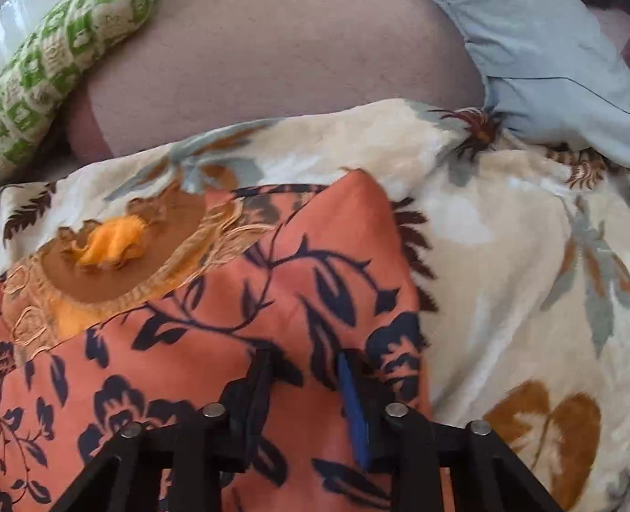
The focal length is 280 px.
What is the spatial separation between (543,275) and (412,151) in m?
0.11

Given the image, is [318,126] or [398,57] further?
[398,57]

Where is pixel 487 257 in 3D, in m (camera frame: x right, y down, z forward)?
(0.106, -0.001, 0.150)

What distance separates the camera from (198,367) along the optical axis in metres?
0.10

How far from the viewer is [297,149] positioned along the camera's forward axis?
0.20 m

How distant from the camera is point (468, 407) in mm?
104

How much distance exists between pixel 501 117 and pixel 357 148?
6.53 inches

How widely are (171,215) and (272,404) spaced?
0.13 metres

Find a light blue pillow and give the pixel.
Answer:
(543,51)

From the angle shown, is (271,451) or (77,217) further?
(77,217)

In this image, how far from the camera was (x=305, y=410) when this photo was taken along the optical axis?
3.74 inches

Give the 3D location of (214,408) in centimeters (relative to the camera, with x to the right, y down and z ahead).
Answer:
(-2.9, 4.4, 7.0)

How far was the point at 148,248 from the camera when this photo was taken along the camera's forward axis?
0.502ft

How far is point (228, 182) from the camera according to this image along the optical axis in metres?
0.20

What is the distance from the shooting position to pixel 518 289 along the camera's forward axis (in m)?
0.13

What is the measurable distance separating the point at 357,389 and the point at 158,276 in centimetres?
12.3

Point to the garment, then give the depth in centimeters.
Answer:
[190, 363], 10.4 centimeters

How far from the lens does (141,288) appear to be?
139 mm

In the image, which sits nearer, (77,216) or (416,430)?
(416,430)
